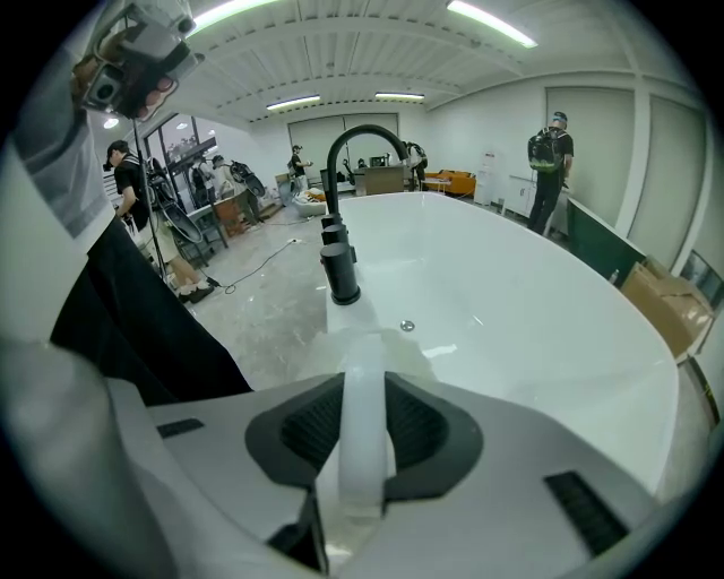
Is pixel (x=387, y=248) further back in the scene than the black knobs at (x=338, y=271)?
yes
I want to know how far pixel (x=415, y=318) is from the camera. Give it in cm.
It's 82.2cm away.
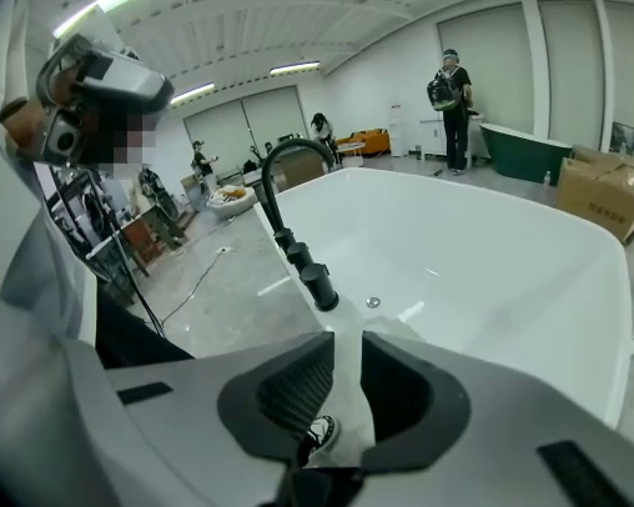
Is pixel (x=235, y=297) further back in the scene than pixel (x=416, y=115)?
no
I want to know how far pixel (x=492, y=135) is from the camera. Give it in cm.
It's 150.4cm away.
